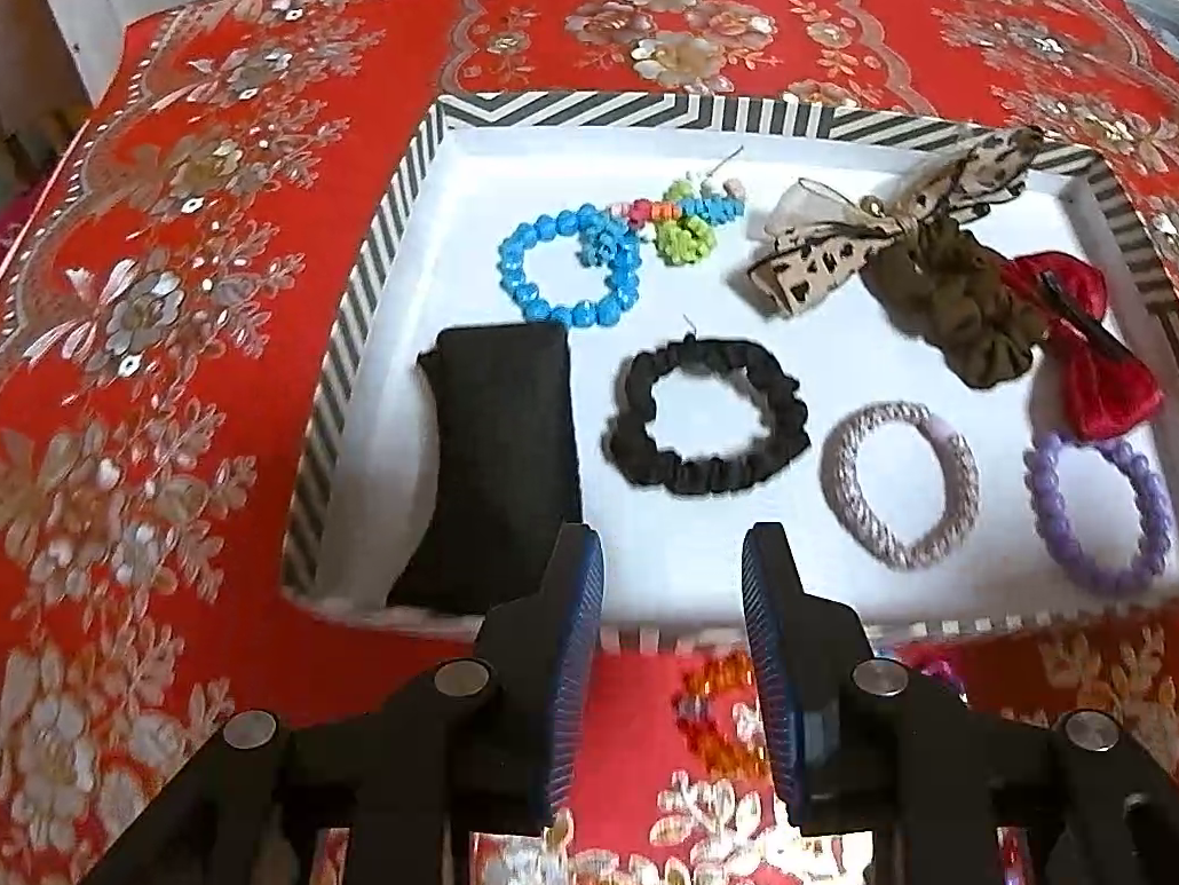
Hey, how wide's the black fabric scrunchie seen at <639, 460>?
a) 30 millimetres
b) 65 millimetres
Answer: b
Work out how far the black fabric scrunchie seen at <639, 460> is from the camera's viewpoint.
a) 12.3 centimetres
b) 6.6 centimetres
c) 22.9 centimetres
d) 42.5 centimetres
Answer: c
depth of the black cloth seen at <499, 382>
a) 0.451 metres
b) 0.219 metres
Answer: b
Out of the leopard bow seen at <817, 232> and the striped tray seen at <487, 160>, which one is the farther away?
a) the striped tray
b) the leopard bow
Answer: a
